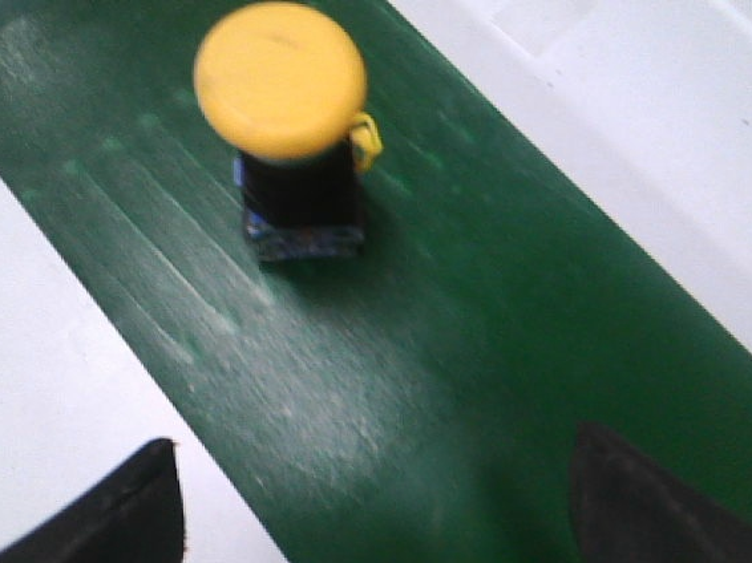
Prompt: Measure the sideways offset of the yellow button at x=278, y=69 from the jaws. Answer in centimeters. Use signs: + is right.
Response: -2.4

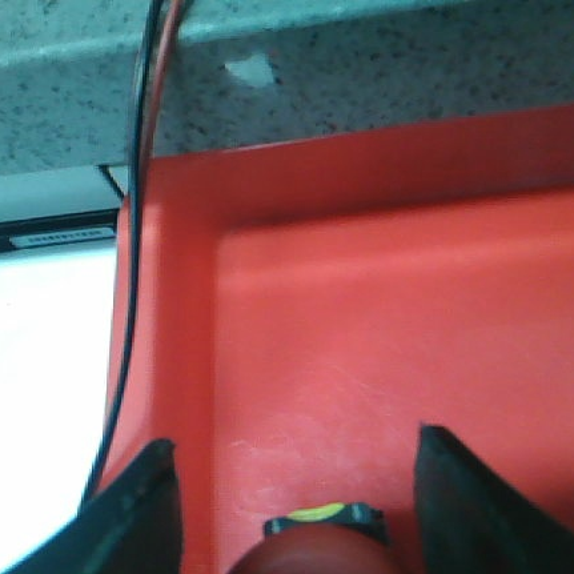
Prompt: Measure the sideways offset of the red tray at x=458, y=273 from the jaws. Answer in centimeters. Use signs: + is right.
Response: 5.1

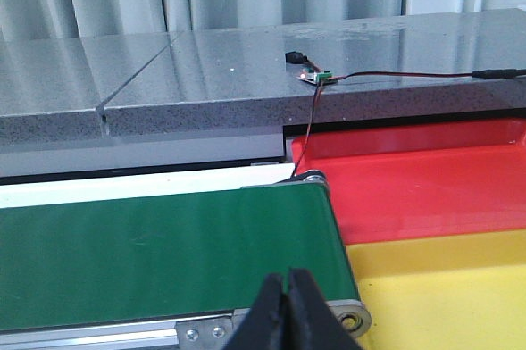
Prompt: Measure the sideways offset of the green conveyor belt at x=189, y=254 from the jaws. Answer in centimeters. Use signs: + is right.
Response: -7.0

